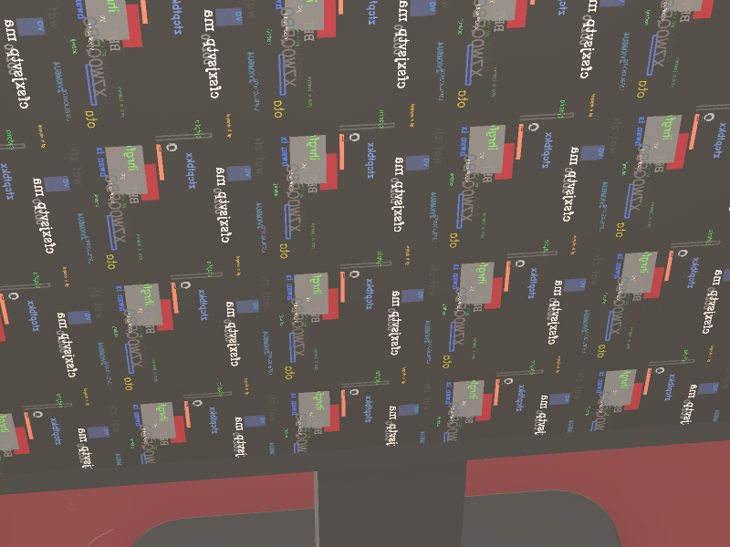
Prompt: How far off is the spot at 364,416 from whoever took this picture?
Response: 0.500m

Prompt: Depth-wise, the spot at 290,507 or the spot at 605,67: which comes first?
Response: The spot at 605,67

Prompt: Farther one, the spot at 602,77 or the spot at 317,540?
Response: The spot at 317,540

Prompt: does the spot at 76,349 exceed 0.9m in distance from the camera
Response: No

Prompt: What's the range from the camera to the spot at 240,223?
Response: 0.439m

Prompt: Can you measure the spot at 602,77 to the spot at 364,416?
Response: 0.149m

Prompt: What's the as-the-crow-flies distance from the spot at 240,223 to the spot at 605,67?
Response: 0.117m

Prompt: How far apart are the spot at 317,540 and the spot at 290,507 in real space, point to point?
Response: 0.100m

